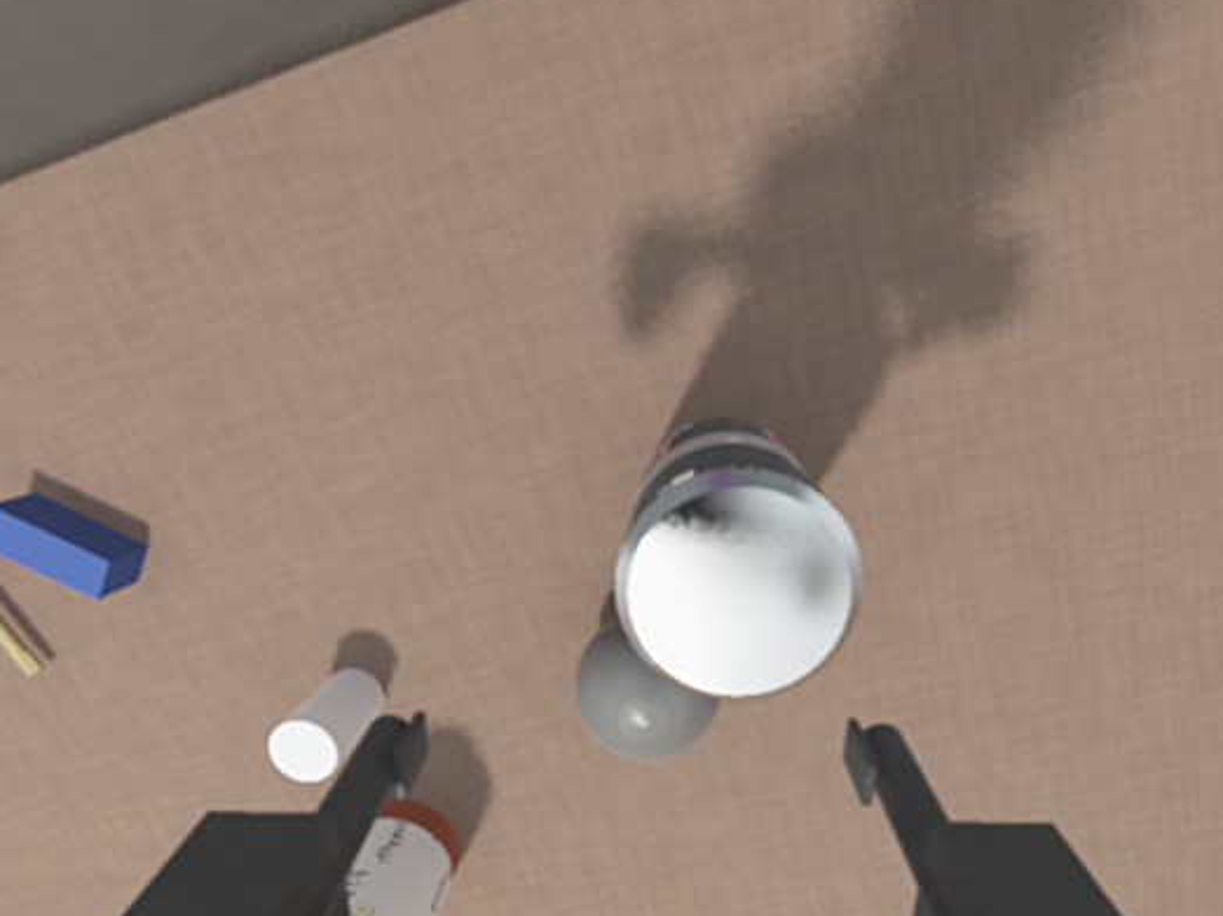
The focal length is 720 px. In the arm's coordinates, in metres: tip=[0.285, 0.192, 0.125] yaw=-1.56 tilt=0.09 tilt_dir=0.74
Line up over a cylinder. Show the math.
Cylinder: at (326, 725)
Spot straight below the gripper: (648, 649)
Error right in the picture ≈ -0.135 m
Error up in the picture ≈ -0.077 m
Picture right, in the arm's axes = (cos(yaw), sin(yaw)) = (cos(-1.56), sin(-1.56)) = (0.011, -1.000)
Picture up, in the arm's axes = (-sin(yaw), cos(yaw)) = (1.000, 0.011)
Move = error right × picture right + error up × picture up = -0.135 × (0.011, -1.000) + (-0.077) × (1.000, 0.011) = (-0.078, 0.134) m
Goal = tip + move = (0.285, 0.192) + (-0.078, 0.134) = (0.207, 0.326) m
Length of the move = √((-0.078)² + 0.134²) = 0.155 m
Lined up before moving (within 0.02 m)? 0.155 ≥ 0.02, so no
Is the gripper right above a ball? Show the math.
Ball: at (636, 701)
Spot straight below the gripper: (648, 649)
Error right in the picture ≈ -0.007 m
Error up in the picture ≈ -0.050 m
Picture right, in the arm's axes = (cos(yaw), sin(yaw)) = (cos(-1.56), sin(-1.56)) = (0.011, -1.000)
Picture up, in the arm's axes = (-sin(yaw), cos(yaw)) = (1.000, 0.011)
Move = error right × picture right + error up × picture up = -0.007 × (0.011, -1.000) + (-0.050) × (1.000, 0.011) = (-0.050, 0.006) m
Goal = tip + move = (0.285, 0.192) + (-0.050, 0.006) = (0.235, 0.198) m
Length of the move = √((-0.050)² + 0.006²) = 0.050 m
Lined up (within 0.02 m)? 0.050 ≥ 0.02, so no
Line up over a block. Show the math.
Block: at (62, 544)
Spot straight below the gripper: (648, 649)
Error right in the picture ≈ -0.251 m
Error up in the picture ≈ -0.009 m (measured in the arm's xy plane; from this camera angle, the point appears above the landing spot)
Picture right, in the arm's axes = (cos(yaw), sin(yaw)) = (cos(-1.56), sin(-1.56)) = (0.011, -1.000)
Picture up, in the arm's axes = (-sin(yaw), cos(yaw)) = (1.000, 0.011)
Move = error right × picture right + error up × picture up = -0.251 × (0.011, -1.000) + (-0.009) × (1.000, 0.011) = (-0.012, 0.251) m
Goal = tip + move = (0.285, 0.192) + (-0.012, 0.251) = (0.273, 0.443) m
Length of the move = √((-0.012)² + 0.251²) = 0.251 m
Lined up before moving (within 0.02 m)? 0.251 ≥ 0.02, so no
